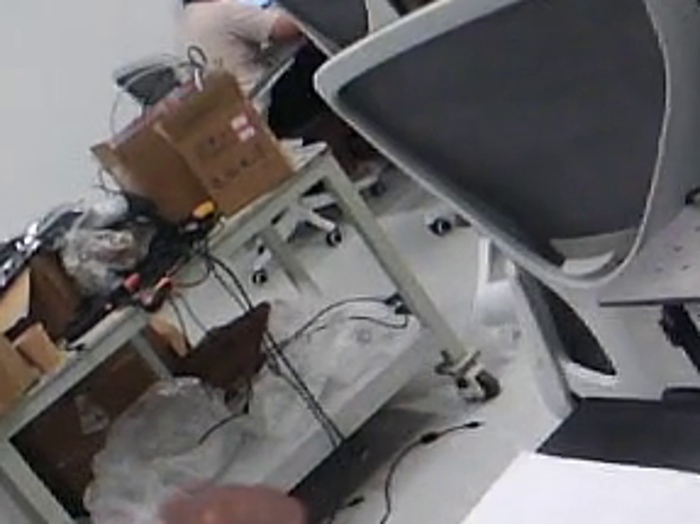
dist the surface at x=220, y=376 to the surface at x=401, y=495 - 0.52 m.
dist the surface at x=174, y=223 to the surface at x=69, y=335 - 0.31 m.
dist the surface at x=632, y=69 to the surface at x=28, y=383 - 1.32 m.
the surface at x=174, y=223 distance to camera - 2.32 m.
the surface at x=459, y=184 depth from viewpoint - 1.41 m.
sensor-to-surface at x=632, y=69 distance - 1.10 m.
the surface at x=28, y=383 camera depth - 2.06 m.
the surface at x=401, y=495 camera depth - 2.30 m.
